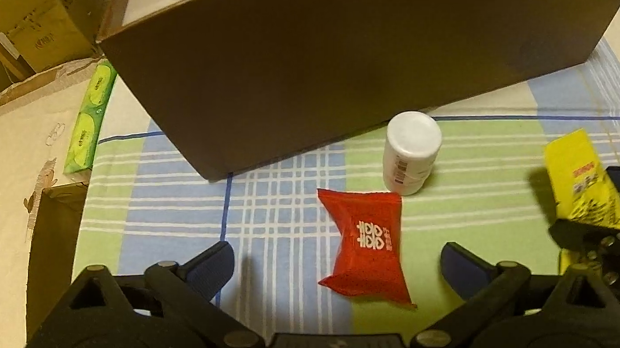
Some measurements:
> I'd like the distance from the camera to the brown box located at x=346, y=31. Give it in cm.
Around 13.1 cm.
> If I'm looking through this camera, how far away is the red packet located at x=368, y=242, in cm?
Around 15.0 cm.
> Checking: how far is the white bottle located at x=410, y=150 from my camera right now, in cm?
Around 15.0 cm.
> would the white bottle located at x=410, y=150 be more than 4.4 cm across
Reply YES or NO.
NO.
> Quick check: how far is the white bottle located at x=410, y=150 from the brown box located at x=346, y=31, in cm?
Around 6.1 cm.
